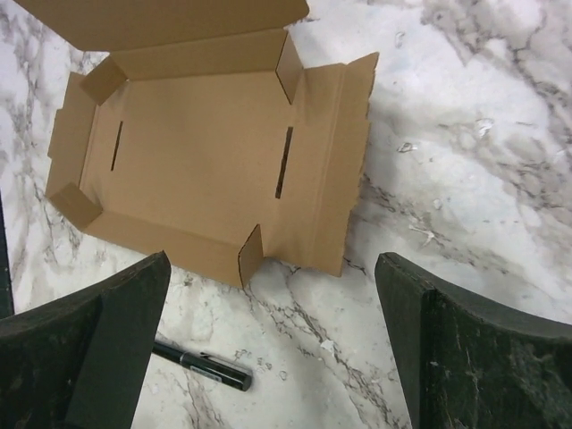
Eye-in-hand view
lateral move to align with the box at pixel <213, 152> (centimetres; count right as positive):
-5
lateral move to align with the lid at pixel <92, 24> (centimetres; count right as positive):
-14
the box at pixel <213, 152> z-depth (centimetres):
27
the lid at pixel <92, 24> offset from the jaw tips along pointing direction (centimetres):
21
